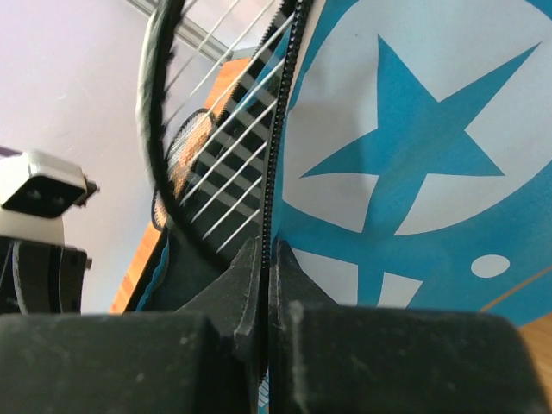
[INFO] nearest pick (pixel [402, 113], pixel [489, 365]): Pixel [489, 365].
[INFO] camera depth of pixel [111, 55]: 64 centimetres.
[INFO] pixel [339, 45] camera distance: 13 centimetres.
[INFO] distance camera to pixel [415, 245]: 18 centimetres.
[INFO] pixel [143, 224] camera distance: 74 centimetres.
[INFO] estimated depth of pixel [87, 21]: 61 centimetres.
